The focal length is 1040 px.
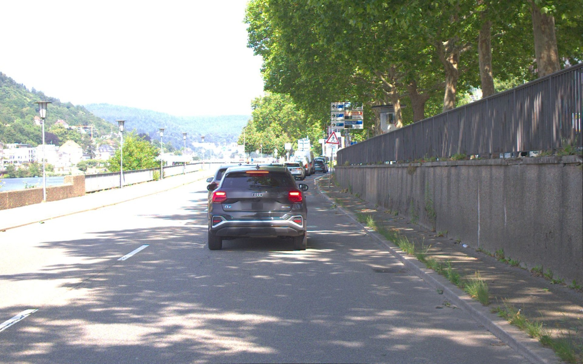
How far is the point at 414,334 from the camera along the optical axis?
9501mm

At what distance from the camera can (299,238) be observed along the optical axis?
60.8 ft

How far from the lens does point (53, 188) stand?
4361cm

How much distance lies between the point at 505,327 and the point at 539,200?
4.06m

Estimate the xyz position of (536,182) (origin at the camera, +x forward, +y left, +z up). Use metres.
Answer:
(13.22, -3.14, -0.06)

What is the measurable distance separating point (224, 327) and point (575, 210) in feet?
13.7

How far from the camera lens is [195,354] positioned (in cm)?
843

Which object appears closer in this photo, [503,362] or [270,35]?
[503,362]

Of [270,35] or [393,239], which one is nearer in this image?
[393,239]

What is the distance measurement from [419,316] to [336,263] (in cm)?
581

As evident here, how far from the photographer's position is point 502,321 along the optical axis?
967 cm

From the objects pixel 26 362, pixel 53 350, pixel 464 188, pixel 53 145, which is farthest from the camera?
pixel 53 145

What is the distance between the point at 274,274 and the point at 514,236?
11.2 ft

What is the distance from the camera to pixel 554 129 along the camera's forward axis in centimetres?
1300

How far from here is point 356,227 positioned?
1009 inches

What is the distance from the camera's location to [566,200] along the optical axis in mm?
11811

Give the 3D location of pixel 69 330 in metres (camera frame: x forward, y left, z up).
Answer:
(9.67, 2.05, -1.41)

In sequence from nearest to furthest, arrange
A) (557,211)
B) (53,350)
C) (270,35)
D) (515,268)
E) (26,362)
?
(26,362)
(53,350)
(557,211)
(515,268)
(270,35)

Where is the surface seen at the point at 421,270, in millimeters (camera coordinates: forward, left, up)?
(15181, -1919, -1335)

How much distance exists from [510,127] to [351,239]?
6.49 meters

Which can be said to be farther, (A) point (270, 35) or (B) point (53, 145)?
(A) point (270, 35)

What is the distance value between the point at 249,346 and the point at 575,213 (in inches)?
175

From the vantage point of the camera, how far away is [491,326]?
970 cm
